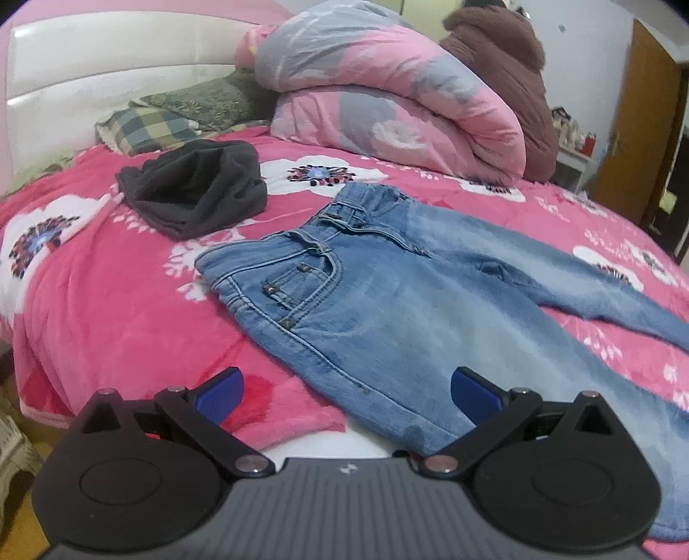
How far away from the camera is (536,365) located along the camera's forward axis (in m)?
0.224

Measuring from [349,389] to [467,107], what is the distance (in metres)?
0.712

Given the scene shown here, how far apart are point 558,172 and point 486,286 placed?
2234 millimetres

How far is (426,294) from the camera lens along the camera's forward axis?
0.928 ft

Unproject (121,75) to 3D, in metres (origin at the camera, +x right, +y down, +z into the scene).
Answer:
(-0.604, -0.583, 0.545)

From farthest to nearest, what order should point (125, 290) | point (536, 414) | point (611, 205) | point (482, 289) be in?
1. point (611, 205)
2. point (482, 289)
3. point (125, 290)
4. point (536, 414)

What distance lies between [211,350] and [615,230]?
110.9 centimetres

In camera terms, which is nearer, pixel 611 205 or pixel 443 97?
pixel 443 97

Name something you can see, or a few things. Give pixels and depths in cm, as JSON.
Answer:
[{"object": "folded pink quilt", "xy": [387, 99], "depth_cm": 67.5}, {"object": "dark grey garment", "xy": [193, 189], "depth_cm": 33.4}, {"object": "bed", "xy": [99, 310], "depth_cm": 21.4}]

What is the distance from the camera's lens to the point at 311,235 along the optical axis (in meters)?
0.316

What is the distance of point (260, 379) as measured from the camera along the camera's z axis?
0.198m

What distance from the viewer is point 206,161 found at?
0.986ft

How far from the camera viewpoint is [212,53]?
805mm

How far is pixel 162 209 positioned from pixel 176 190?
0.030 meters

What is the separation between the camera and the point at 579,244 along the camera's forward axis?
0.540 m

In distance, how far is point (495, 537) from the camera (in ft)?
0.123

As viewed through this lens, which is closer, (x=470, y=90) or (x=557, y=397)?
(x=557, y=397)

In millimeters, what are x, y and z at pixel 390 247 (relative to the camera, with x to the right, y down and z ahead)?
(47, -50, 344)
